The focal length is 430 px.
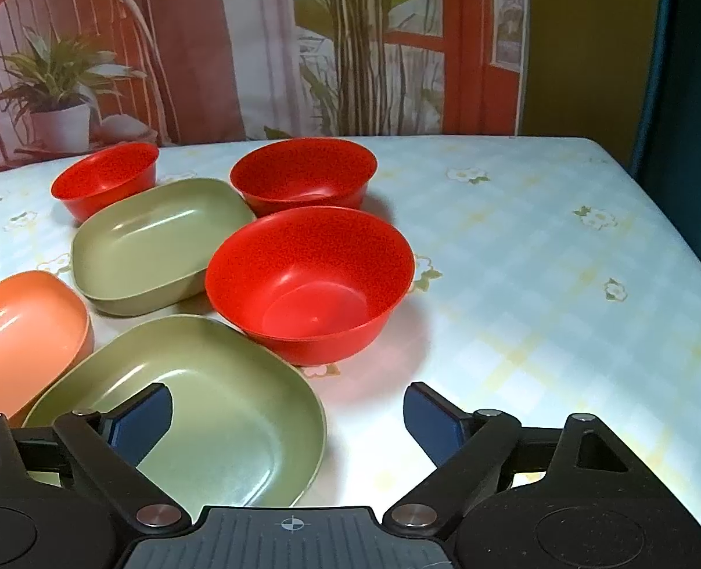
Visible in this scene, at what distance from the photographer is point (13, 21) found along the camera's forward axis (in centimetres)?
45.3

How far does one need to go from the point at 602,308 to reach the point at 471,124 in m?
0.355

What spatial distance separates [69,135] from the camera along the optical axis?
60.2 centimetres

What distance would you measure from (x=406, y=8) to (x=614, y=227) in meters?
0.350

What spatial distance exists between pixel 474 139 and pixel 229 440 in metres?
0.451

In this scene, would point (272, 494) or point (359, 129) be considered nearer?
point (272, 494)

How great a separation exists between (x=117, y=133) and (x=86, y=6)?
223 millimetres

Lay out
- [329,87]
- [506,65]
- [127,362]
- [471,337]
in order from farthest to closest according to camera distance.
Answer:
1. [329,87]
2. [506,65]
3. [471,337]
4. [127,362]

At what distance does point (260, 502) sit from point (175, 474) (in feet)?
0.158

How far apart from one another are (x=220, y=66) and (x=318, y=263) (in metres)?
0.407

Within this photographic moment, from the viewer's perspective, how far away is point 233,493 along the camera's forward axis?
19.2cm

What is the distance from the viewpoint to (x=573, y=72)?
0.504 meters

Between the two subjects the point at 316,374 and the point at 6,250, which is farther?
the point at 6,250

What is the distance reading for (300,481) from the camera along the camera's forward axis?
179 millimetres

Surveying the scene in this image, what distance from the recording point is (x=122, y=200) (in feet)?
1.152

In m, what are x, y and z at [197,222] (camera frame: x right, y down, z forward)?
(-0.133, -0.055, 0.363)

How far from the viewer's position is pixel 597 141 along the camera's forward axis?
0.578 meters

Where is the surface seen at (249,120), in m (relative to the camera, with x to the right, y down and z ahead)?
(-0.142, -0.239, 0.591)

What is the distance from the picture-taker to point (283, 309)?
279 millimetres

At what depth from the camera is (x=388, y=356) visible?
25.6 cm

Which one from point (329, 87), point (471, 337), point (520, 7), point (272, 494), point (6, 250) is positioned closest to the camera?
point (272, 494)

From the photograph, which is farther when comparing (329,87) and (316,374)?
(329,87)

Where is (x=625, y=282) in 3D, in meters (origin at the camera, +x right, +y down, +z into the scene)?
(0.221, -0.002, 0.297)
